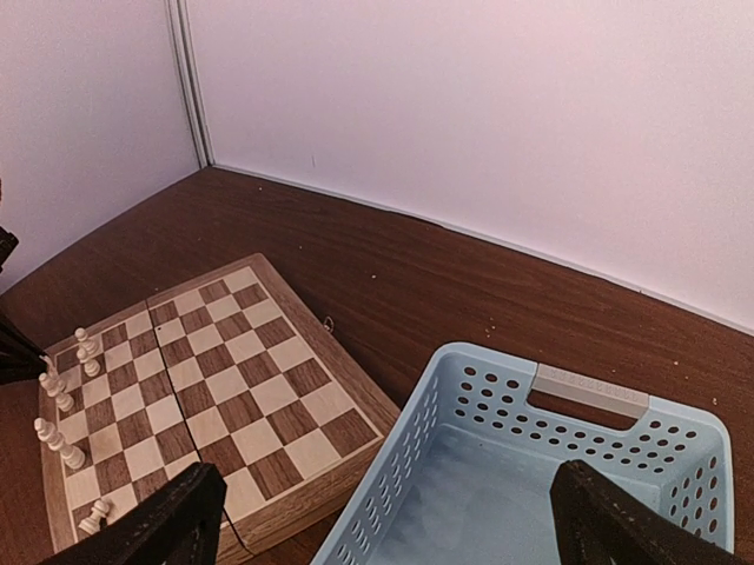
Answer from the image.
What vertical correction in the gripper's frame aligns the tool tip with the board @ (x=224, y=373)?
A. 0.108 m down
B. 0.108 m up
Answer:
A. 0.108 m down
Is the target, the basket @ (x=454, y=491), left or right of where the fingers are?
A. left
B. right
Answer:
B. right
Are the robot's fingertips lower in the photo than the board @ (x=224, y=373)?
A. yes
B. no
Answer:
A. yes
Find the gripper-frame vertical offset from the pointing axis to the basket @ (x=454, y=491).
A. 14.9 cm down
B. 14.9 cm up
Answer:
A. 14.9 cm down
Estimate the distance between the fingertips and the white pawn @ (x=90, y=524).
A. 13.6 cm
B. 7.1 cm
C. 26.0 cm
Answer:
C. 26.0 cm
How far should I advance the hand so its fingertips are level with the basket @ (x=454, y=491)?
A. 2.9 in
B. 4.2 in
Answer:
B. 4.2 in
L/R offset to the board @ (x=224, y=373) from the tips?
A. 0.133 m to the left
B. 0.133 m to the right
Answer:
A. 0.133 m to the left
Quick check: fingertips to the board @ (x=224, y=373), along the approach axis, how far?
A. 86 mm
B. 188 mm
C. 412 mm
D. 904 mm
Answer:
B. 188 mm
